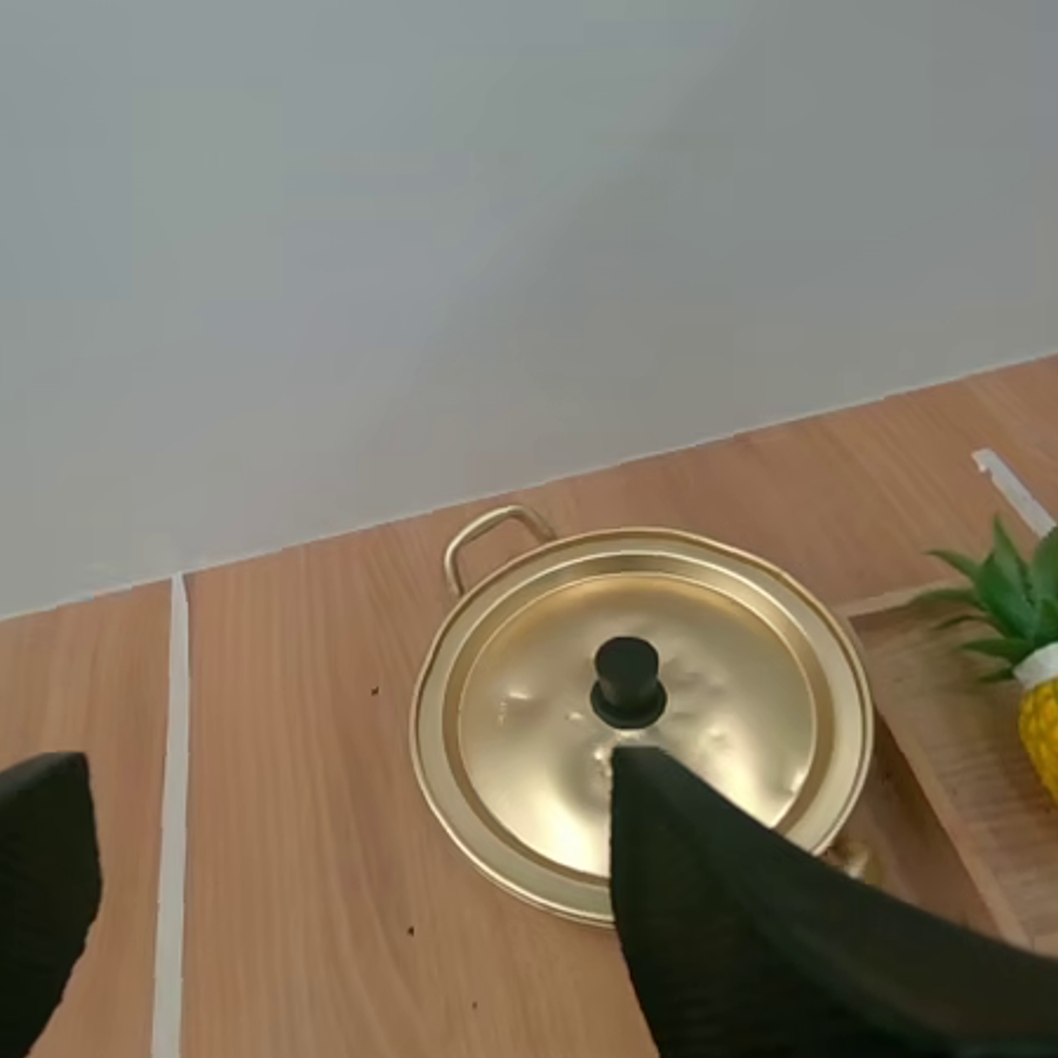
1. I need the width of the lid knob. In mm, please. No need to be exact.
Something like 22 millimetres.
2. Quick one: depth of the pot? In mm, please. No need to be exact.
Around 356 millimetres.
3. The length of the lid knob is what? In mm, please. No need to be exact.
I'd say 33 millimetres.
